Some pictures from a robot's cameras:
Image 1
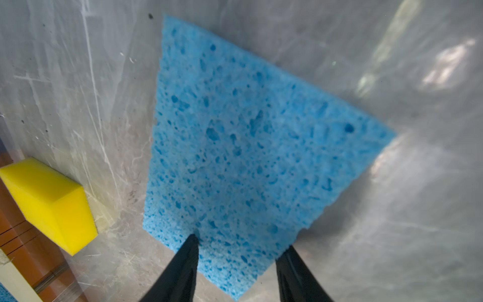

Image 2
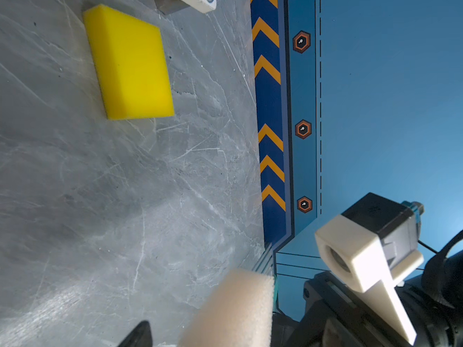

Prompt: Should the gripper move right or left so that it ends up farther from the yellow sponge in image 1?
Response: right

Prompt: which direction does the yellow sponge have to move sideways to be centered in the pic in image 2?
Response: right

